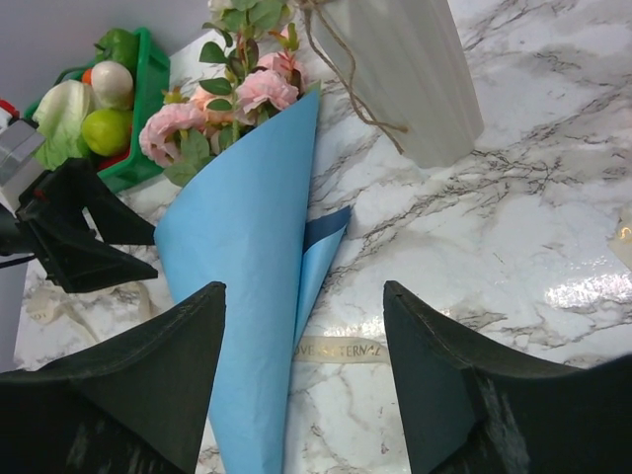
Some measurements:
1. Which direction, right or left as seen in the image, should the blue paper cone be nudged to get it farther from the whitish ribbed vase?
left
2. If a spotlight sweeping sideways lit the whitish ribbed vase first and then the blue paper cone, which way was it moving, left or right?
left
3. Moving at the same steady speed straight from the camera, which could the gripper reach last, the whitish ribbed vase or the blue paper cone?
the blue paper cone
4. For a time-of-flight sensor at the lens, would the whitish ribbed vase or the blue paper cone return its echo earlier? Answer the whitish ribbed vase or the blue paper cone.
the whitish ribbed vase
